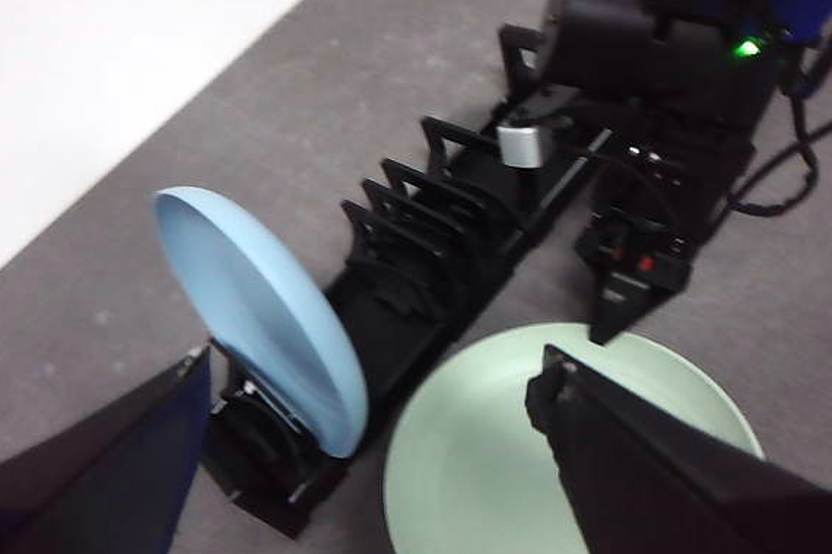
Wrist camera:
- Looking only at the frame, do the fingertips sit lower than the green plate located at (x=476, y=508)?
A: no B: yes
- A
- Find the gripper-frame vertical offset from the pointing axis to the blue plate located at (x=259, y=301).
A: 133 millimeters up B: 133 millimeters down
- B
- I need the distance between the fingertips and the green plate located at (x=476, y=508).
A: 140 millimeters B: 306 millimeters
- B
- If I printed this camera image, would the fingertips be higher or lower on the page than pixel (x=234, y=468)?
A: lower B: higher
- B
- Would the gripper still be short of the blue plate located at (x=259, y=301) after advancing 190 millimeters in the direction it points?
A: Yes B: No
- A
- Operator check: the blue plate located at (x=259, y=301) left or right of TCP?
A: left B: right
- A
